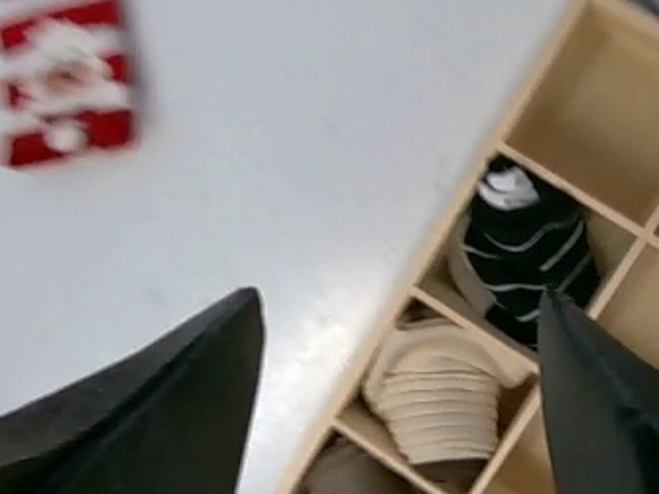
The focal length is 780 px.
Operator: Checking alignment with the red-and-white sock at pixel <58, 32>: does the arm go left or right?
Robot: I'd say left.
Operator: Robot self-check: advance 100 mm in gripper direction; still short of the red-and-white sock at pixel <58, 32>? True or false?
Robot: True
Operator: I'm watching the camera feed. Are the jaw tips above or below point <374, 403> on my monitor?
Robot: The jaw tips appear above point <374, 403> in the 2D image.
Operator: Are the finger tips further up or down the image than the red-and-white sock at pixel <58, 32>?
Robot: In the image, the finger tips appear further down.
